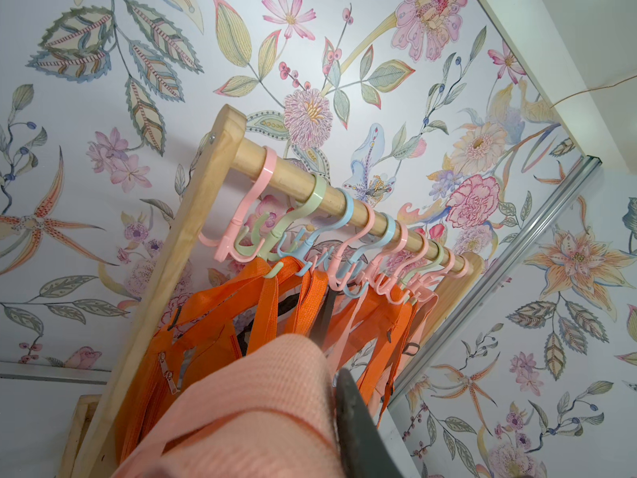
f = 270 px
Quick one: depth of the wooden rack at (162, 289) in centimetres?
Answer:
25.4 centimetres
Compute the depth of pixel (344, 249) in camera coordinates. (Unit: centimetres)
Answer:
35.1 centimetres
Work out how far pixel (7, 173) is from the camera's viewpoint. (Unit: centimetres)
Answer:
37.5 centimetres
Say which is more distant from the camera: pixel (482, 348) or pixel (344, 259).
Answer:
pixel (482, 348)
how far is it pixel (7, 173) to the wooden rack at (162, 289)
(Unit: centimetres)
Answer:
34.4 centimetres
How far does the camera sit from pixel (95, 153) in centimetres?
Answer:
39.9 centimetres
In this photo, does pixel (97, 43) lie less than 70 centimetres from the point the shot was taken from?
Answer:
yep
